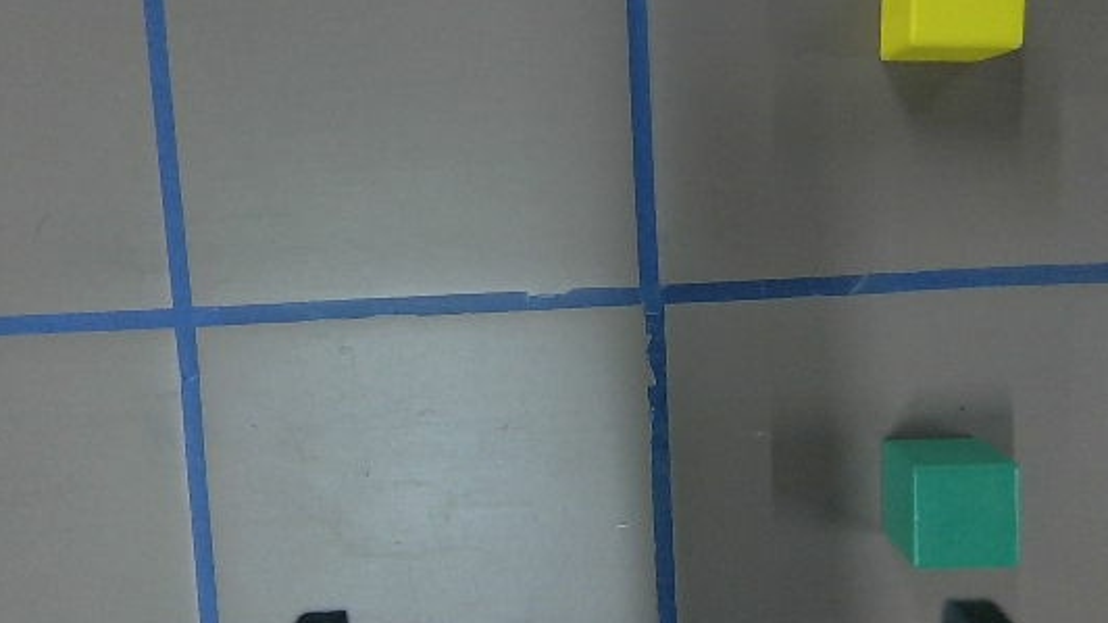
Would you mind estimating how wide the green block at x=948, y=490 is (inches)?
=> 2.4 inches.
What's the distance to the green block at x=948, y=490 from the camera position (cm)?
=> 44.1 centimetres.
